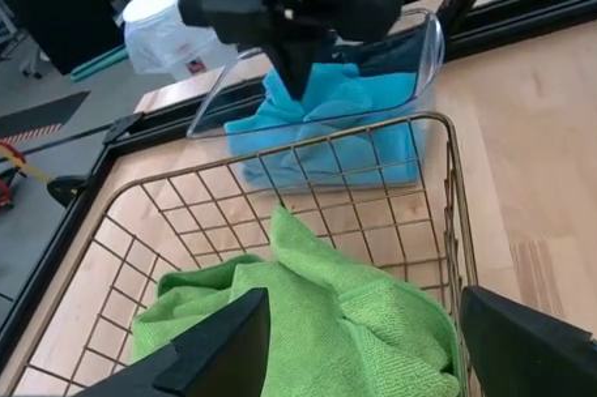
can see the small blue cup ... no
